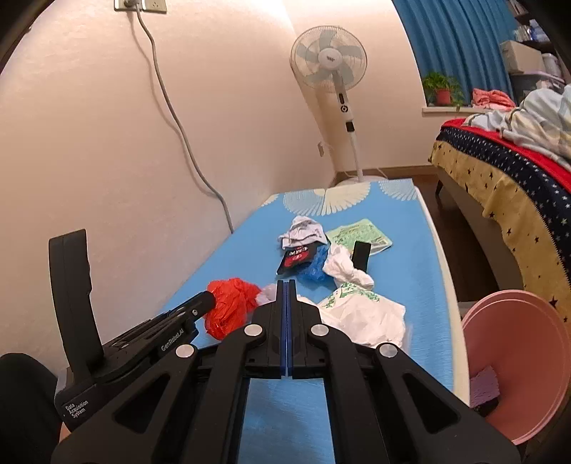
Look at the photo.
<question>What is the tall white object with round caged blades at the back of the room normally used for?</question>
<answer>It is used to blow air around and keep people cool.</answer>
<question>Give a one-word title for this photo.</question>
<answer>Clutter</answer>
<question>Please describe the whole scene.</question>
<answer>A black gripper reaches over a blue surface scattered with crumpled bags and wrappers in a room with pale walls. A white fan stands at the far end, and a bed with a patterned cover is on the right, near a blue curtain and a potted plant. A round pink tub sits at the lower right.</answer>
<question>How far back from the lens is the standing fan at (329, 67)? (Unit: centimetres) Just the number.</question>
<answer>93.1</answer>
